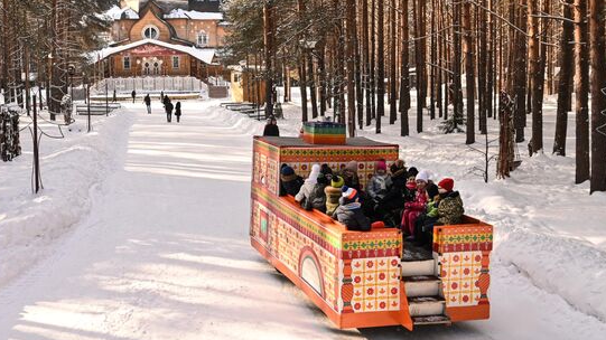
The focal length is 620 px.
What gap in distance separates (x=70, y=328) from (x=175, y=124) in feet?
92.9

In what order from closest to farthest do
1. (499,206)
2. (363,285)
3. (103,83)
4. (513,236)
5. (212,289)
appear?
(363,285)
(212,289)
(513,236)
(499,206)
(103,83)

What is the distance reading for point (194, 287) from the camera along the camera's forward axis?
824 cm

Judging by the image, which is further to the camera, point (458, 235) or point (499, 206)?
point (499, 206)

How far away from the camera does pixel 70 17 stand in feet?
110

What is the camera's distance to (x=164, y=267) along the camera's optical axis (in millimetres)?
9042

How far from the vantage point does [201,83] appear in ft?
231

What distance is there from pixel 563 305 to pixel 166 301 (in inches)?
190

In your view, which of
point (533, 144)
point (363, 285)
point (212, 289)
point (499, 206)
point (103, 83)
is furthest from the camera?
point (103, 83)

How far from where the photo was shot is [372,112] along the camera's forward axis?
32.7 meters

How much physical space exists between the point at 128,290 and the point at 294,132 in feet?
67.5

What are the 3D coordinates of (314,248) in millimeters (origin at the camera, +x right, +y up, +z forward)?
(123, -905, 7191)

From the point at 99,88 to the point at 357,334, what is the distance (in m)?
64.9

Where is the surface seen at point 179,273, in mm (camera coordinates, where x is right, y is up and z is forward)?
(-1762, -1479, 8813)

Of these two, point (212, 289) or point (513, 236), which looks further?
point (513, 236)

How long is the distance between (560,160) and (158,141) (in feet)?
51.3

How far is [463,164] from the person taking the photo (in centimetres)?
1727

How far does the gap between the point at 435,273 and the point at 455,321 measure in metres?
0.56

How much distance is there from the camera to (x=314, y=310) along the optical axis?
7.70 meters

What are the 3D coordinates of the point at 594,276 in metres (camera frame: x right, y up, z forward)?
(3.54, -1.30, 7.89)

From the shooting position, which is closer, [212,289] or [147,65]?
[212,289]

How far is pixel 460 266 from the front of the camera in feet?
22.6

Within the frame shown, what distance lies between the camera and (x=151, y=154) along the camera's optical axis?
21.5 metres
